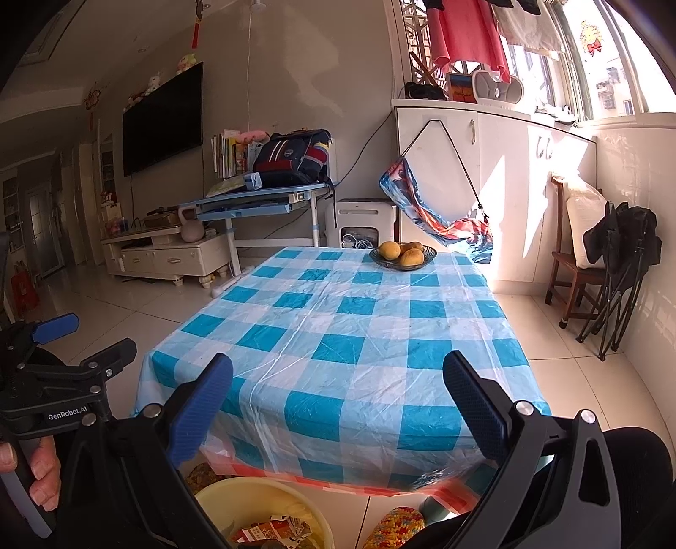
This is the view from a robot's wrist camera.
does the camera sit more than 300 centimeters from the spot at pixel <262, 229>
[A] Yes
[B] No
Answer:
B
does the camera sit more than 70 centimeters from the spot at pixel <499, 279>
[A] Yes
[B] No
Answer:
A
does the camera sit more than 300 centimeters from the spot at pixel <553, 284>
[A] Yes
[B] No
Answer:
B
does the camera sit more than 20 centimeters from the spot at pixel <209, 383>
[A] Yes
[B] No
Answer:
B
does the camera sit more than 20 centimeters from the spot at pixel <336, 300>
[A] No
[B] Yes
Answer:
B
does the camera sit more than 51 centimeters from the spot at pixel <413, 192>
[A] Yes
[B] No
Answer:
A
